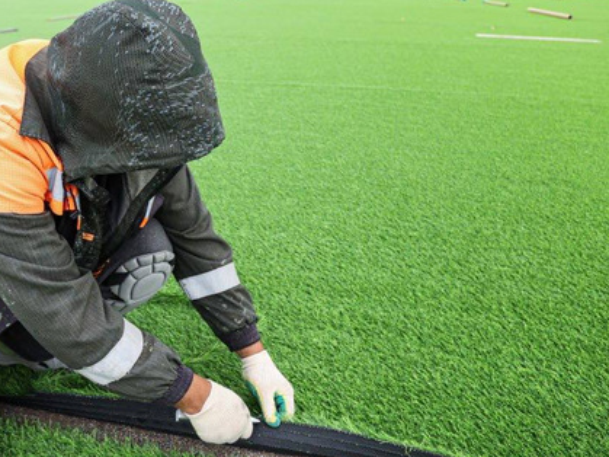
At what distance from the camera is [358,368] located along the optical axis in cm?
154

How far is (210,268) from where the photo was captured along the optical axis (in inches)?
56.7

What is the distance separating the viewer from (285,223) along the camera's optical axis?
2316 mm

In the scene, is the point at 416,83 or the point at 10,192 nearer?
the point at 10,192

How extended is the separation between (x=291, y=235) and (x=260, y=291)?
0.40m

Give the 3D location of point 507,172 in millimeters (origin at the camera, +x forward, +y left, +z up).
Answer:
(2840, -1024, 286)

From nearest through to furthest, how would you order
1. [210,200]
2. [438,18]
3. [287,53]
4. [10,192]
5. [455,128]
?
[10,192], [210,200], [455,128], [287,53], [438,18]

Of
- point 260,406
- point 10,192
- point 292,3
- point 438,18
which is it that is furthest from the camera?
point 292,3

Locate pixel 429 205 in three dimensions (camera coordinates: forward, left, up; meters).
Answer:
(2.46, -0.55, 0.10)

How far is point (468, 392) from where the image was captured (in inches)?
57.4

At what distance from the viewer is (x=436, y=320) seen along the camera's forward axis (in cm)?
172

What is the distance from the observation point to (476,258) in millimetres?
2051

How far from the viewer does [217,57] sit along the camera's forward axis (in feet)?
19.8

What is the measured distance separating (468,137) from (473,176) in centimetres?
66

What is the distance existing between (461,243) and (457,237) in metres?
0.05

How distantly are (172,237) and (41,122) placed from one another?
0.55 meters

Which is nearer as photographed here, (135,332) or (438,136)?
(135,332)

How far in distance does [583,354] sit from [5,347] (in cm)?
160

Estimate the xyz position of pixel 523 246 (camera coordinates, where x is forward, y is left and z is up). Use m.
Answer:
(2.13, -0.82, -0.07)

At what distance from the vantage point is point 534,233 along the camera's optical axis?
2.23 metres

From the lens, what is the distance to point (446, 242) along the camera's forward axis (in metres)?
2.16

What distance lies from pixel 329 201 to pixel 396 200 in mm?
302

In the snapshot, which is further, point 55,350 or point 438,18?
point 438,18
